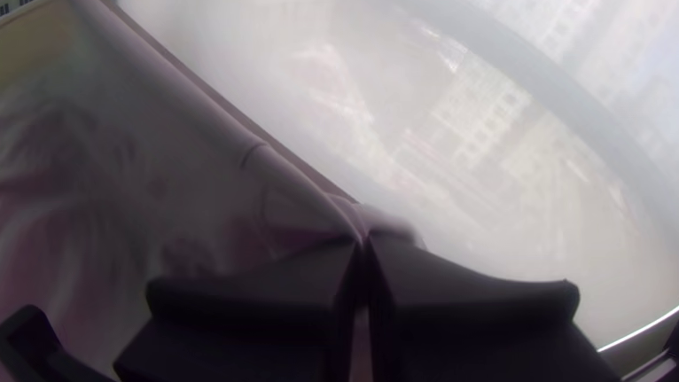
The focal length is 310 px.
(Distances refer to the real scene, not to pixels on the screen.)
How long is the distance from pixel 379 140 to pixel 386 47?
0.150 metres

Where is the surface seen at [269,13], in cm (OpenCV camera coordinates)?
(-13.6, -32.2, 48.4)

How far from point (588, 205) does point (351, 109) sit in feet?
1.387

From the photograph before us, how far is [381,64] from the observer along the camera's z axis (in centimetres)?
44.7

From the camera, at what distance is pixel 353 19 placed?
0.438 m

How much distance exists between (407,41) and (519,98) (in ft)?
0.633

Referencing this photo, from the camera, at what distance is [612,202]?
34.0cm

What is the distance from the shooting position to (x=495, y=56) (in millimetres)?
367

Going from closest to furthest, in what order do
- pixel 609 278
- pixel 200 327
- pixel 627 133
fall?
pixel 200 327
pixel 627 133
pixel 609 278

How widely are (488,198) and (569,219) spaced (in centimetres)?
15.4

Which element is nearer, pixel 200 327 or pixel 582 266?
pixel 200 327

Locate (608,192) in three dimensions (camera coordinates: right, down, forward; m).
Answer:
(0.418, 0.017, 0.340)

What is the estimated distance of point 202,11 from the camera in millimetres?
529

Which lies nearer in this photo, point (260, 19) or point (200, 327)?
point (200, 327)

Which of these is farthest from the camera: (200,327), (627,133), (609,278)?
(609,278)

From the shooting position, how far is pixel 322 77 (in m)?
0.478

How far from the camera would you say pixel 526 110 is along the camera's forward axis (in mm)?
376

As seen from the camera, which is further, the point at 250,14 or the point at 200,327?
the point at 250,14

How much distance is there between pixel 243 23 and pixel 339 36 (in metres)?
0.205

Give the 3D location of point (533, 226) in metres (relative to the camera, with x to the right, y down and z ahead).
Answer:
(0.322, 0.068, 0.436)

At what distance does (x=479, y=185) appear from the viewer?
444mm

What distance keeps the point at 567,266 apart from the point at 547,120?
278 millimetres

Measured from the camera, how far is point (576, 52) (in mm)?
291
